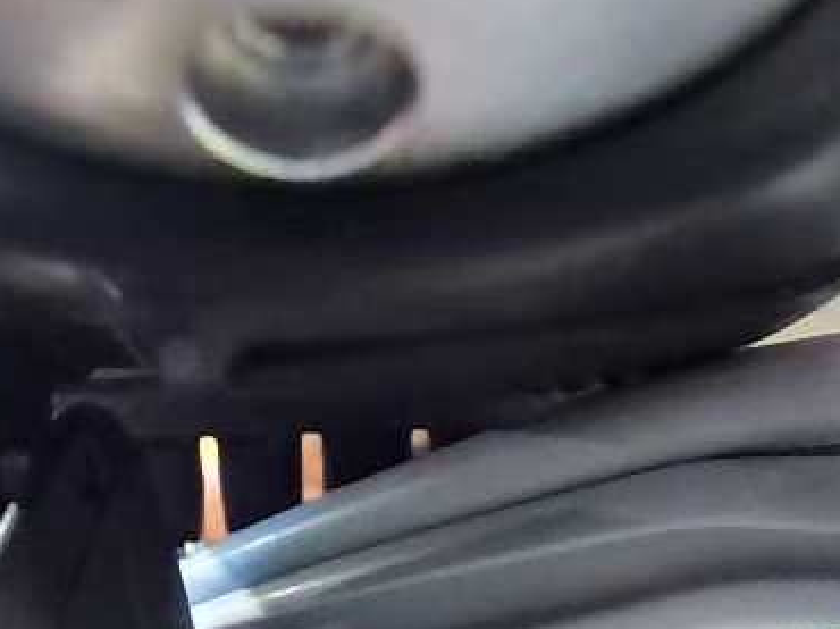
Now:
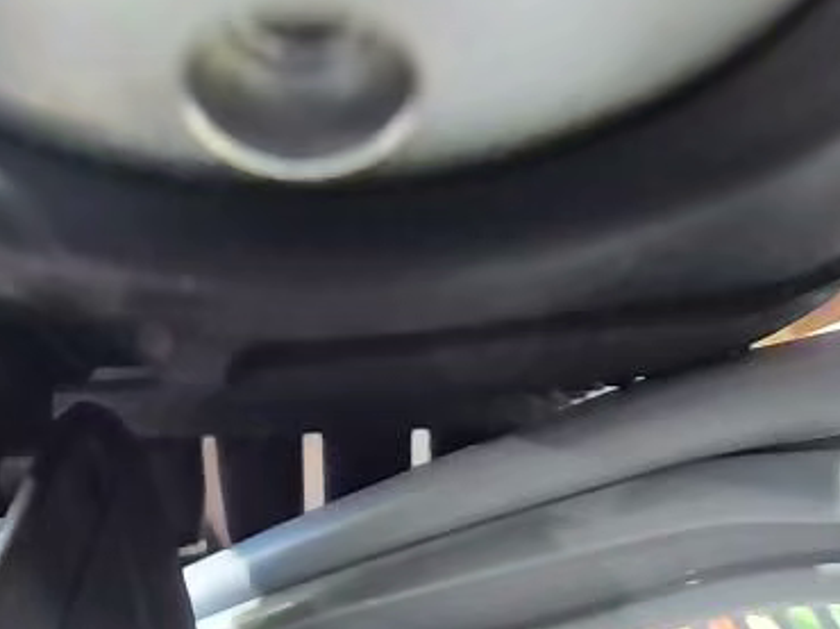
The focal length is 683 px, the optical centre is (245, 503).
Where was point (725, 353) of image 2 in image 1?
on the gripper
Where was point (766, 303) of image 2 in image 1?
on the gripper
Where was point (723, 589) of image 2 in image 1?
moved
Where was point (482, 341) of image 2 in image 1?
on the gripper
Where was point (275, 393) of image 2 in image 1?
on the gripper
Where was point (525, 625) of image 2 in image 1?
moved
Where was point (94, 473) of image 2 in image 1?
on the gripper
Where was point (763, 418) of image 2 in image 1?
moved
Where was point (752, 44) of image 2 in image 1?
on the gripper
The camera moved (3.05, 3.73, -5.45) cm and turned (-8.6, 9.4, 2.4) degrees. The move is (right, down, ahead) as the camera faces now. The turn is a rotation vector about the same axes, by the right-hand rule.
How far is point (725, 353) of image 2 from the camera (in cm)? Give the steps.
In image 1: it moves with the camera, so can't triangulate
Depth ≈ 6.6 cm
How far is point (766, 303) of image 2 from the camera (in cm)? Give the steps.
In image 1: it moves with the camera, so can't triangulate
Depth ≈ 6.1 cm
